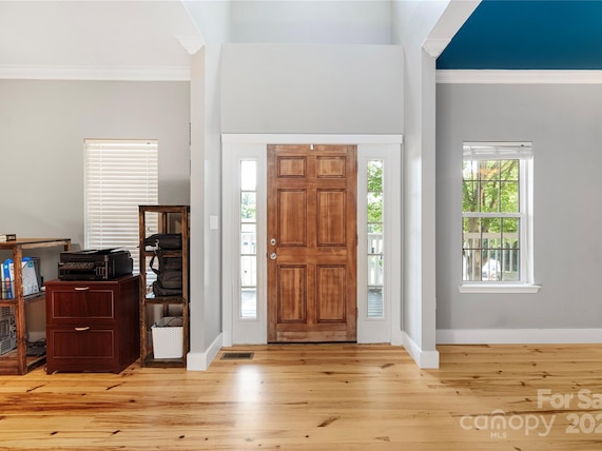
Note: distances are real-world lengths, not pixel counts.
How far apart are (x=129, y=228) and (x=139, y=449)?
2.44 m

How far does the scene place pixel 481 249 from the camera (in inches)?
168

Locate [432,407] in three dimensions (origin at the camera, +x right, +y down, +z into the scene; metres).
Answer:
(0.92, 1.27, 2.79)

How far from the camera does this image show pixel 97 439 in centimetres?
246

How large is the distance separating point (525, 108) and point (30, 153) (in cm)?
514

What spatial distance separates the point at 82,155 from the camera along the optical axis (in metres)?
4.19

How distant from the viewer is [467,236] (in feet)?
14.0

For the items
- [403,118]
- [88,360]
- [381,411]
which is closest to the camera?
[381,411]

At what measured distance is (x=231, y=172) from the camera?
4.15 metres

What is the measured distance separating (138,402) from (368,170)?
2922mm

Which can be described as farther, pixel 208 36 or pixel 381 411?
pixel 208 36

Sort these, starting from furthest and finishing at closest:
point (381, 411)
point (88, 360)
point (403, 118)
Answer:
point (403, 118)
point (88, 360)
point (381, 411)

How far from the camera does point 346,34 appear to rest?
4518 millimetres

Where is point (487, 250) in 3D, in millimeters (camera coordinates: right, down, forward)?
(2003, 266, 4281)

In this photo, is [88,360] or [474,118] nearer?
[88,360]

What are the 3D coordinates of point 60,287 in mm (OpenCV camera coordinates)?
(-2037, 523, 3457)

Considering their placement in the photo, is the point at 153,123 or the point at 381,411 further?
the point at 153,123

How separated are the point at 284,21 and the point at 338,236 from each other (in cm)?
249

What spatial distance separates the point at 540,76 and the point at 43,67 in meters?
5.08

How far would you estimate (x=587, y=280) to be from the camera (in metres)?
4.17

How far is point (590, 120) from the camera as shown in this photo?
13.7 feet

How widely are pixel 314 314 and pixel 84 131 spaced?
3034 mm

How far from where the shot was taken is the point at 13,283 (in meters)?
3.52
